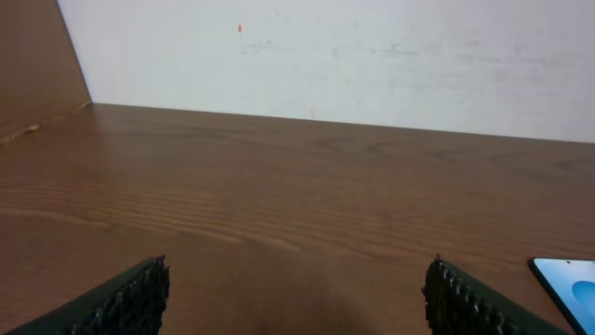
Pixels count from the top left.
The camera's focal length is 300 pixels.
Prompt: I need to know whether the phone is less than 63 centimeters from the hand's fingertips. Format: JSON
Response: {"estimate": true}

